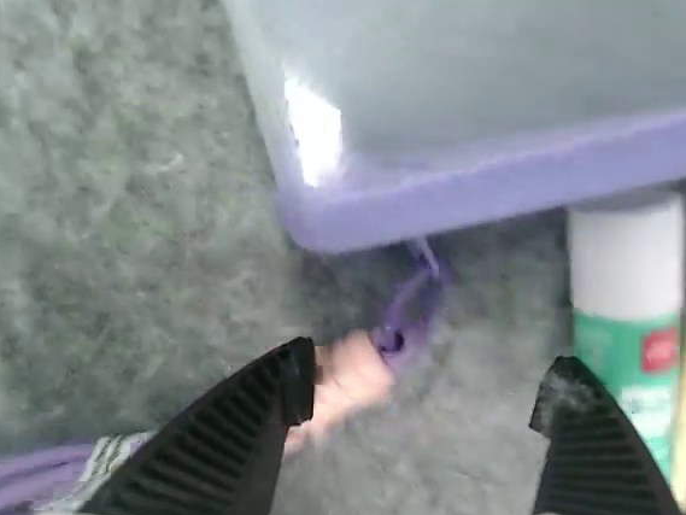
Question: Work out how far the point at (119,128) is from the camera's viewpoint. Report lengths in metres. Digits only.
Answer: 0.119

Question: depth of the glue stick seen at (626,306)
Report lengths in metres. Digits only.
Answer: 0.109

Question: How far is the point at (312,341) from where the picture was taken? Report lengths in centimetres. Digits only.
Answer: 13.2

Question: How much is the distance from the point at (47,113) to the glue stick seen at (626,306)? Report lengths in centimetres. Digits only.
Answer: 12.7

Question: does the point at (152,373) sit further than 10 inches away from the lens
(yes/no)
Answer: No

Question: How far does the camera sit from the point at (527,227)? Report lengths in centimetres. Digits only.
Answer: 12.2

